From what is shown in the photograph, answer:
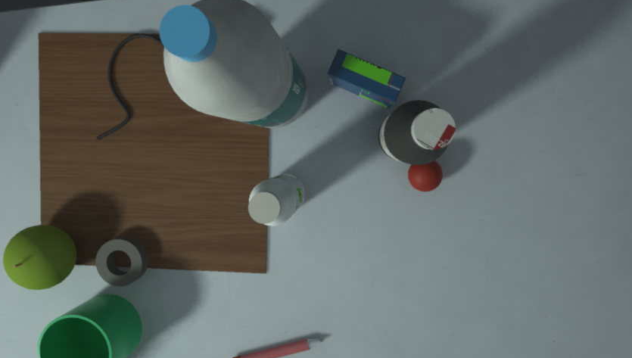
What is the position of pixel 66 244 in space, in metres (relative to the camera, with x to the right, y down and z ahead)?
(-0.300, 0.078, 0.585)

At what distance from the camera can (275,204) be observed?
0.453 m

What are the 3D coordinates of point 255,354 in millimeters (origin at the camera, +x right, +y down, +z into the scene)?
(-75, 219, 606)

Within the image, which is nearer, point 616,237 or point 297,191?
point 297,191

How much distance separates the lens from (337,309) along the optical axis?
1.989ft

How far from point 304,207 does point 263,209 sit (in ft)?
0.496

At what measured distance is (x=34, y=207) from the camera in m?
0.628

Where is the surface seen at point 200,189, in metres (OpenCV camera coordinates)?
(-0.144, 0.013, 0.607)

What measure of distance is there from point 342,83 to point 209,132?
0.592ft

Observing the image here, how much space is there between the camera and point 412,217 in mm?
592

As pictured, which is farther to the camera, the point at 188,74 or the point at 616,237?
the point at 616,237

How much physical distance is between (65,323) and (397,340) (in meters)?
0.411

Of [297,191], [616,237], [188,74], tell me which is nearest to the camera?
[188,74]

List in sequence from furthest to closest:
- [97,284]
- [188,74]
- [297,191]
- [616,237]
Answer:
[97,284]
[616,237]
[297,191]
[188,74]

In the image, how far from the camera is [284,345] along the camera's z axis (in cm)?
60.5

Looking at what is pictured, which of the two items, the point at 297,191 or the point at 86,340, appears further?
the point at 86,340

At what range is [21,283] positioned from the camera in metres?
0.564

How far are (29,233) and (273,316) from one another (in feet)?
1.004

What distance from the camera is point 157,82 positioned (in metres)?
0.602

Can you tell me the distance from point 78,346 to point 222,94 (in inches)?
18.18

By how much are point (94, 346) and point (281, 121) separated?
0.389 m

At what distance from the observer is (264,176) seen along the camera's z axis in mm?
599

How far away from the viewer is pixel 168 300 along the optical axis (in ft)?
2.042
